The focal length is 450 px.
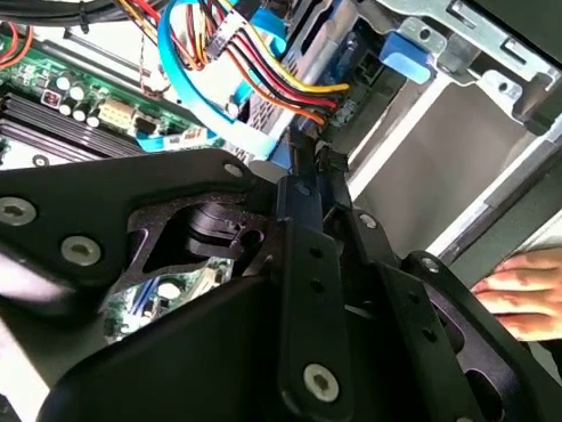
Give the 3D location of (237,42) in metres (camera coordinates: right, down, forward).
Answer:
(-0.014, -0.053, 0.141)

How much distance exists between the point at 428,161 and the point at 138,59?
0.19m

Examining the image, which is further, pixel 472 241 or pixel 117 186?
pixel 472 241

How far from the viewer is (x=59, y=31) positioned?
10.76 inches

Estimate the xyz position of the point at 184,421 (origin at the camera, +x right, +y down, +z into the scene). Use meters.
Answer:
(-0.012, 0.027, 0.059)

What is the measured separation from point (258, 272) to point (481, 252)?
11.9cm

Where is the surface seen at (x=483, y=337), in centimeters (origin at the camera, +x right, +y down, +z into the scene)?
(4.5, 2.8, 10.1)

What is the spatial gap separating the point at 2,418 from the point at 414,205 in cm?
32.3

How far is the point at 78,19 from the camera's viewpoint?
0.735 ft

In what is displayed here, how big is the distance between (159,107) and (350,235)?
0.23 m

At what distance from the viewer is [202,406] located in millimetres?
62

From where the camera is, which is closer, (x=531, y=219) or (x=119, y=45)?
(x=531, y=219)

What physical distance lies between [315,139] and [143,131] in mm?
174

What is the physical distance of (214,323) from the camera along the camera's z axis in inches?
2.97

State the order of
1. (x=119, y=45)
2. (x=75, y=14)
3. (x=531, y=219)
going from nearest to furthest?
(x=531, y=219), (x=75, y=14), (x=119, y=45)

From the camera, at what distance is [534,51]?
0.449 feet

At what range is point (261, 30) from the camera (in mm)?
188

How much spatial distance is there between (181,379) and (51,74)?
0.922 ft

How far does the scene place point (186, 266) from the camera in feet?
0.36

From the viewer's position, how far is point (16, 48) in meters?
0.27

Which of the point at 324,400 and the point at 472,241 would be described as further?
the point at 472,241

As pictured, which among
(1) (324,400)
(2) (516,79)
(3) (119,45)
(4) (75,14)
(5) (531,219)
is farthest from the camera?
(3) (119,45)

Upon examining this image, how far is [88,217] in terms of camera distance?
76 millimetres
